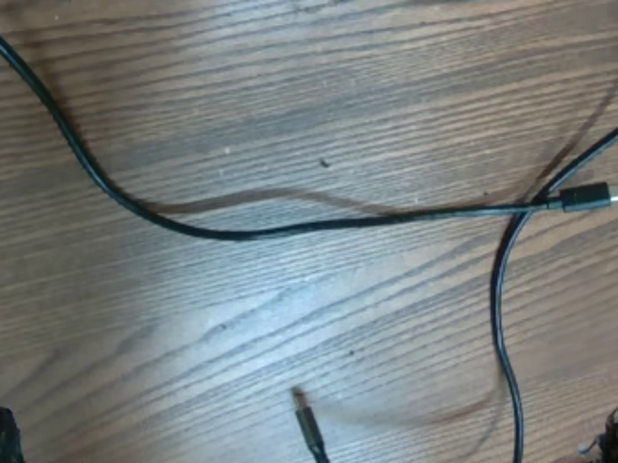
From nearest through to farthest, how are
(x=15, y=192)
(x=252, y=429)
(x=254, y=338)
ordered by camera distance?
1. (x=15, y=192)
2. (x=254, y=338)
3. (x=252, y=429)

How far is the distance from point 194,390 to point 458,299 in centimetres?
15.6

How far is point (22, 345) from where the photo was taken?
297 millimetres

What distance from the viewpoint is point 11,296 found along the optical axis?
0.285m

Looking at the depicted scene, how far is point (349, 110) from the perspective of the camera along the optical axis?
0.900 feet

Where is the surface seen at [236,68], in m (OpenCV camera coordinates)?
(-0.031, -0.071, 0.258)

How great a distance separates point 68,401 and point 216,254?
0.383ft

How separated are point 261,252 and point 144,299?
0.063 m

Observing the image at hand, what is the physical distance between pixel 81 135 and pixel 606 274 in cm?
29.5

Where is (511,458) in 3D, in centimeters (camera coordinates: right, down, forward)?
(13.8, 15.5, 39.9)

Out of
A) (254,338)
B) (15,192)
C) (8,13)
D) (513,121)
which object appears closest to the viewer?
(8,13)

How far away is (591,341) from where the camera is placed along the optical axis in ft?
1.200

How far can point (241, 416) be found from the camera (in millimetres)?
342

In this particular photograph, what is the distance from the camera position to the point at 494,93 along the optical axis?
28.3 cm

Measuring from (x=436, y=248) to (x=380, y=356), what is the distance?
0.238ft

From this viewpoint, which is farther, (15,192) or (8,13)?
(15,192)

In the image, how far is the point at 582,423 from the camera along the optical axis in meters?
0.397

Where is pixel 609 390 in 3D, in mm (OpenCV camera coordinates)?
(200, 106, 388)

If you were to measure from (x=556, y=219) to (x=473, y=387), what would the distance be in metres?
0.116

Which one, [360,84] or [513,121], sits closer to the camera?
[360,84]

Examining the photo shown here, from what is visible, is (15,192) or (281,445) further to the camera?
(281,445)

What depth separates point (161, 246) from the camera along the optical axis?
0.943 ft

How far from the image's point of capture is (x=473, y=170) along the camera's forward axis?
0.299m
